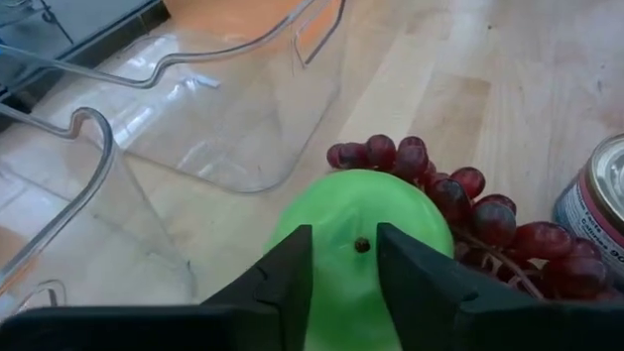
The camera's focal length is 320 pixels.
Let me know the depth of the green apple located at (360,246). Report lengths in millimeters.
approx. 110 millimeters
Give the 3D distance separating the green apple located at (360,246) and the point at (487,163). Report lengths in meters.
approx. 0.132 meters
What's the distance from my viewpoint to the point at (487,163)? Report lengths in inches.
approx. 7.8 inches
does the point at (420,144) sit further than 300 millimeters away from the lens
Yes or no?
no
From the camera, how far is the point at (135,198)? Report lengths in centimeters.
approx. 19.3 centimeters
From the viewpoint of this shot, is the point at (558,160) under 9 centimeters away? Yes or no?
no
